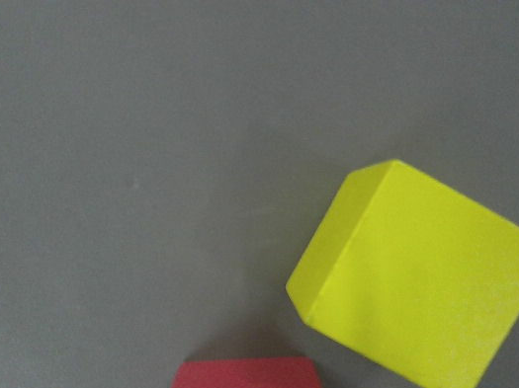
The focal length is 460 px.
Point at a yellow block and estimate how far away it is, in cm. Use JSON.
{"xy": [415, 276], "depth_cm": 12.0}
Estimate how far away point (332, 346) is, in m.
0.175
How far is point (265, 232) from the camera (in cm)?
17.2
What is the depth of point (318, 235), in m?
0.162
